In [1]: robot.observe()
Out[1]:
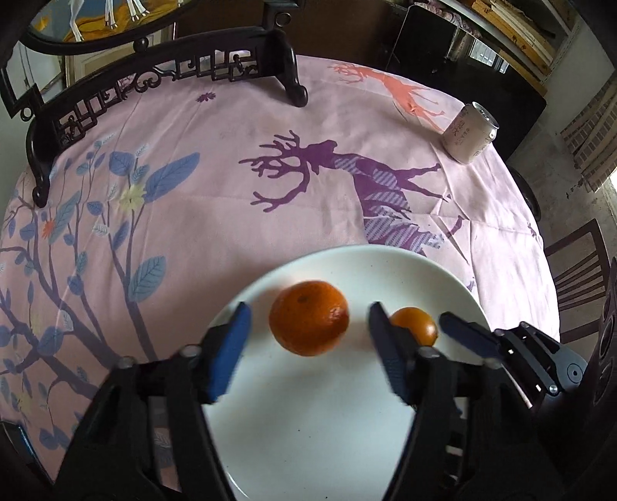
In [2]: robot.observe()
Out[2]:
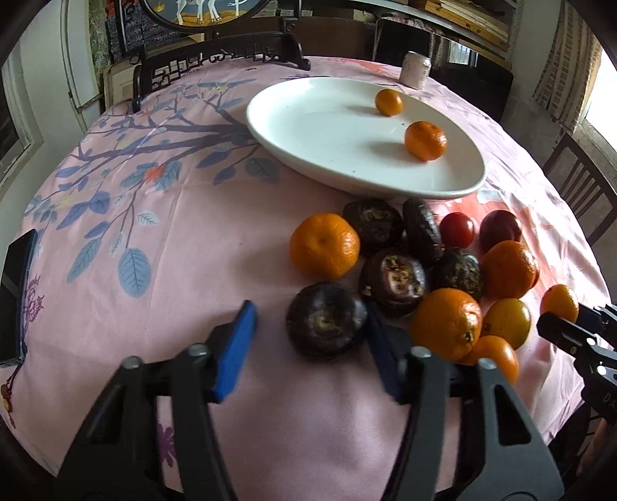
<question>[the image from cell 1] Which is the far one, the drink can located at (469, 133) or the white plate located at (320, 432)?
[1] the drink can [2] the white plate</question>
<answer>[1] the drink can</answer>
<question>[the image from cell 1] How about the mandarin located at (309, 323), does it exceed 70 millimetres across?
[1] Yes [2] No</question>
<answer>[2] No</answer>
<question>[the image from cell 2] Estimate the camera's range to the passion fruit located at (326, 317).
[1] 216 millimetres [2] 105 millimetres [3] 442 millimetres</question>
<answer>[2] 105 millimetres</answer>
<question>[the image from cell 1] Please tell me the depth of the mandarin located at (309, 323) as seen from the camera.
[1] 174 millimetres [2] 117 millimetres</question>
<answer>[2] 117 millimetres</answer>
